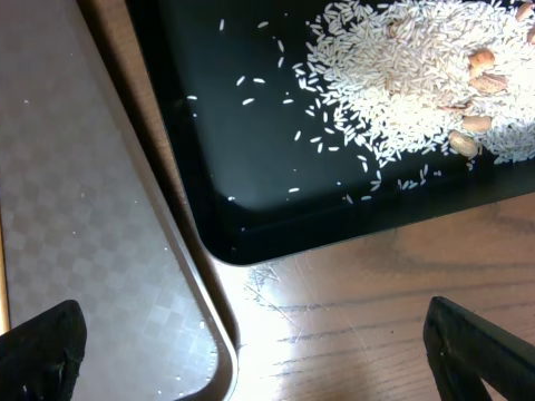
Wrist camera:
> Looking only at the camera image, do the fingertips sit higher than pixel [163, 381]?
Yes.
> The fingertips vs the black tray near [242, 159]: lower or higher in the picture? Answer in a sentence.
The fingertips are lower in the picture.
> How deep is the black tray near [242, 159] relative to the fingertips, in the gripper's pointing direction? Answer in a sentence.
I'd say 0.153m.
